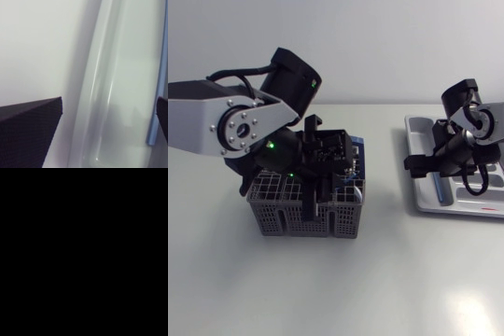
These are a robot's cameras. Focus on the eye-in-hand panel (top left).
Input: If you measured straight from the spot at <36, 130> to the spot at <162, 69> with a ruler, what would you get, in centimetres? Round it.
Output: 14 centimeters
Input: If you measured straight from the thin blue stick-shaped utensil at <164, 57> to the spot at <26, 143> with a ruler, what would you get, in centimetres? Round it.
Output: 15 centimeters
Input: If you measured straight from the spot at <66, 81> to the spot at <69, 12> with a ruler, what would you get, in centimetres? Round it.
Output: 8 centimeters
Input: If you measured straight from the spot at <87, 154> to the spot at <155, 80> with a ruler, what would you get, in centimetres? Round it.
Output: 10 centimeters
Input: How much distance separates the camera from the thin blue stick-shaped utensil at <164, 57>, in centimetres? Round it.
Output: 17 centimeters
